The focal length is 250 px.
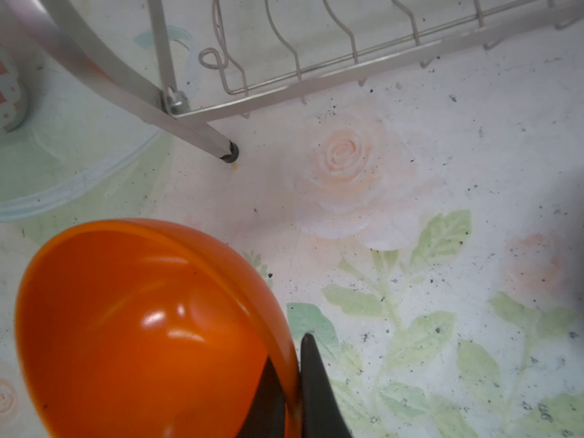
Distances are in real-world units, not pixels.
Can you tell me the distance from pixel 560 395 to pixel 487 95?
200mm

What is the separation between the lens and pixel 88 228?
8.2cm

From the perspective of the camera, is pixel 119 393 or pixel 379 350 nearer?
pixel 119 393

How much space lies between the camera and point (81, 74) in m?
0.088

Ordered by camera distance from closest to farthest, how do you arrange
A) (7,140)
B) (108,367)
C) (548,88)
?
(108,367), (548,88), (7,140)

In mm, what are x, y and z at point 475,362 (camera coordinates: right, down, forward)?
(132, 96, 178)

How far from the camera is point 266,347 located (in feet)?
0.230

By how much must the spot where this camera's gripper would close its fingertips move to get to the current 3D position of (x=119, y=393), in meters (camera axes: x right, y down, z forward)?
(-0.075, 0.023, 0.015)

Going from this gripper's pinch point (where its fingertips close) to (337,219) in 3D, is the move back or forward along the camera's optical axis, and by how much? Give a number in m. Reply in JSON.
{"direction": "forward", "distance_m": 0.095}

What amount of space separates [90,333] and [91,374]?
1.6 cm

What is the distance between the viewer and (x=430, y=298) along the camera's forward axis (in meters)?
0.182

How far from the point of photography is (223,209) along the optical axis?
20.5cm

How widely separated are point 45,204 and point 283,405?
0.289 metres

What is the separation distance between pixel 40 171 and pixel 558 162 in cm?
42.6

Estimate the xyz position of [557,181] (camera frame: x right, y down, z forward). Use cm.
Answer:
(18.4, -2.4, 16.7)

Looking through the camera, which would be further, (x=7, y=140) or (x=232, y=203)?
(x=7, y=140)

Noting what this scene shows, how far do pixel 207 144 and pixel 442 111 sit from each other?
0.559 feet

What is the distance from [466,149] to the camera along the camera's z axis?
176 millimetres

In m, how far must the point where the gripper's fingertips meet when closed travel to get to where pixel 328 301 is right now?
0.102

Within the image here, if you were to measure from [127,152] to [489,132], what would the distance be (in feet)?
0.954

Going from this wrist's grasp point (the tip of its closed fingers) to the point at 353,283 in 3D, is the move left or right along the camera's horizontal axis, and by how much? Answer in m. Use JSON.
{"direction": "right", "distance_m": 0.047}

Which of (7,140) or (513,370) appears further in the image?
(7,140)

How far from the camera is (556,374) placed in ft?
0.560

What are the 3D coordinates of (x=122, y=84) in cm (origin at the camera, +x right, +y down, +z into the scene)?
(-6.7, -5.0, 9.7)

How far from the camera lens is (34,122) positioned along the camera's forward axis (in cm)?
23.2

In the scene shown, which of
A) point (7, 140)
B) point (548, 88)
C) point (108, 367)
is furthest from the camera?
point (7, 140)

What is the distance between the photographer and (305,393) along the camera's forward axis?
0.069 metres
